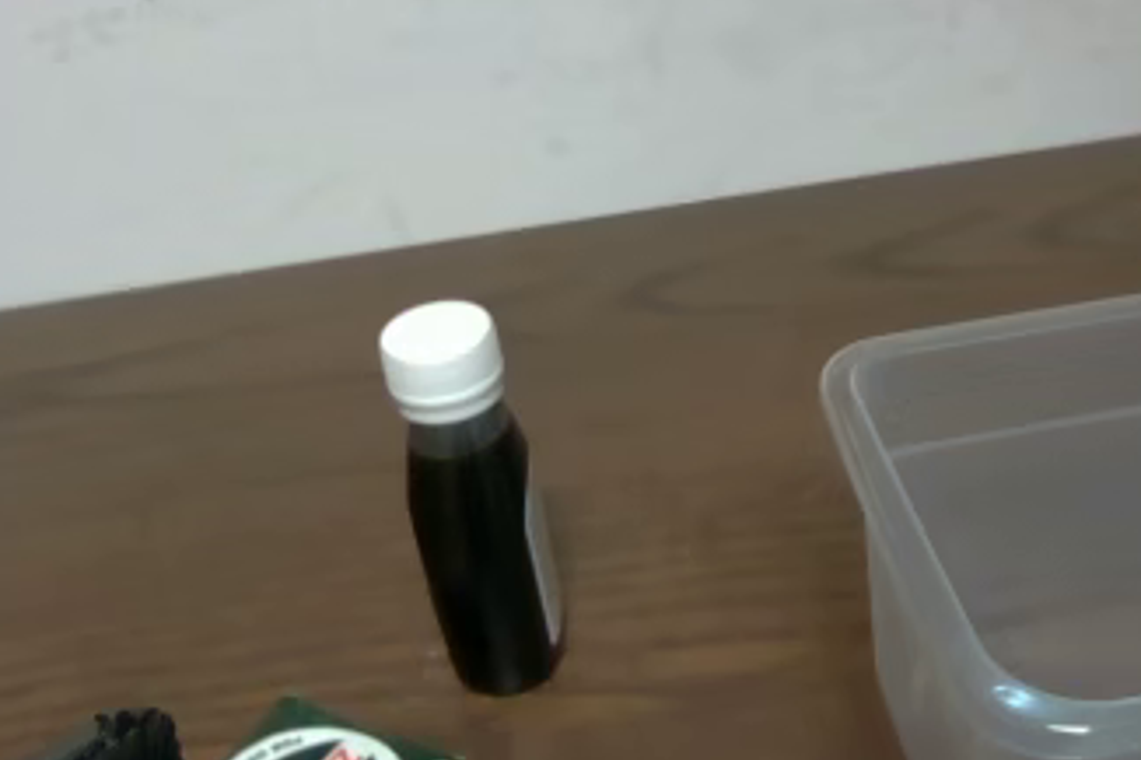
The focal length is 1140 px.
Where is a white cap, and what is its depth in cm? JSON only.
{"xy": [435, 341], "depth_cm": 29.8}
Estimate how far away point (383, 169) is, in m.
0.594
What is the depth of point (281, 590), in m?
0.392
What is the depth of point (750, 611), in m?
0.365
